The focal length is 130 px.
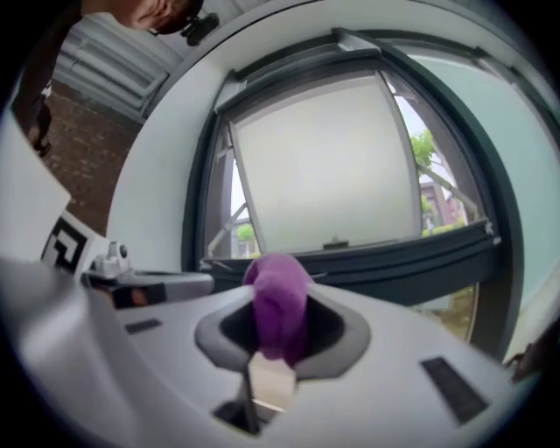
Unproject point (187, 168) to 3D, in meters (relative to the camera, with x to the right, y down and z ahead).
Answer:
(-0.370, -0.202, 0.429)

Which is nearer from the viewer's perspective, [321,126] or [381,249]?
[381,249]

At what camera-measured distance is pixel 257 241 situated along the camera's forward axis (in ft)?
2.225

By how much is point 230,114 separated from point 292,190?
510 mm

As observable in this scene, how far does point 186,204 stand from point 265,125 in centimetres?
51.3

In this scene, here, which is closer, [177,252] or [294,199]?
[177,252]

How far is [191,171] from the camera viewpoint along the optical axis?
442mm

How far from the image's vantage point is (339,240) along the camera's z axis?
54.6 cm

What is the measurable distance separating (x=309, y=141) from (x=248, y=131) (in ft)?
1.097

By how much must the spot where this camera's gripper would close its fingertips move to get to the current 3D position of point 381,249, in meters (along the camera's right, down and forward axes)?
(0.179, -0.001, 0.089)

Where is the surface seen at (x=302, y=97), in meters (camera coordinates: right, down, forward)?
(0.090, -0.570, 0.479)

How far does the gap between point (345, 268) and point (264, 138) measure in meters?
0.644

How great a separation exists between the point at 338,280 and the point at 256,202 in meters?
0.540

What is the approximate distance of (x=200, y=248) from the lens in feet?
1.231

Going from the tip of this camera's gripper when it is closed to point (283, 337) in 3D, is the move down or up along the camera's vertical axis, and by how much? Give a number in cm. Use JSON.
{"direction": "down", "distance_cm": 2.2}

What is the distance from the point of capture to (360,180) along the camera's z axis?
479 mm

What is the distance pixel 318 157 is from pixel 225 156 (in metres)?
0.421

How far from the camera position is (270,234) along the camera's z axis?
2.168 ft

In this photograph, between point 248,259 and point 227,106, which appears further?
point 227,106

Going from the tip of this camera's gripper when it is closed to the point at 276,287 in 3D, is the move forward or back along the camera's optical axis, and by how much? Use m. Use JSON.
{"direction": "back", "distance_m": 0.040}

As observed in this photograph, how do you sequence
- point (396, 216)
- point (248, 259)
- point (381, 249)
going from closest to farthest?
point (381, 249) → point (248, 259) → point (396, 216)

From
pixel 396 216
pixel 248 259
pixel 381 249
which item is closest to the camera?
pixel 381 249

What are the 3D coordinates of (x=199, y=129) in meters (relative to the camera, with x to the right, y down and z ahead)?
(-0.389, -0.428, 0.485)

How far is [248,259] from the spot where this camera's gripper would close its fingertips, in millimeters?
213

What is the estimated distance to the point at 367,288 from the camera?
20.3 cm

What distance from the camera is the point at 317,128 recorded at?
1.633 feet

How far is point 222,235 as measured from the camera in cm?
48.2
